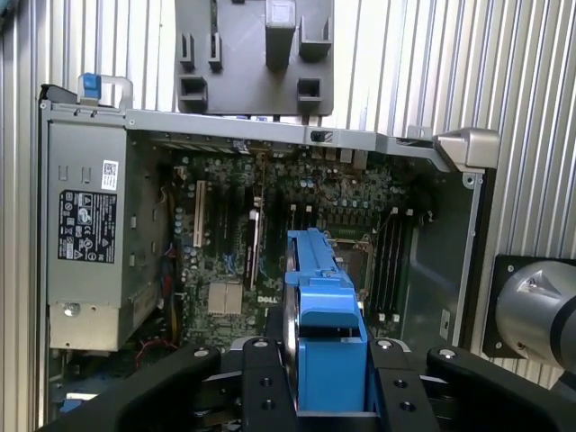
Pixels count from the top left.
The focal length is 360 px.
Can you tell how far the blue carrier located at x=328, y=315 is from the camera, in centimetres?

It's about 11.1 centimetres away.

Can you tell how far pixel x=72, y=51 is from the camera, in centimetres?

It's about 45.5 centimetres away.

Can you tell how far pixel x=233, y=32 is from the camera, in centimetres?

It's about 45.9 centimetres away.

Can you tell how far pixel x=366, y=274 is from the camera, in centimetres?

It's about 49.3 centimetres away.

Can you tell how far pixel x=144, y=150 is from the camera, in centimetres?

It's about 35.7 centimetres away.

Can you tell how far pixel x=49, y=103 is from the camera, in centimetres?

It's about 30.1 centimetres away.

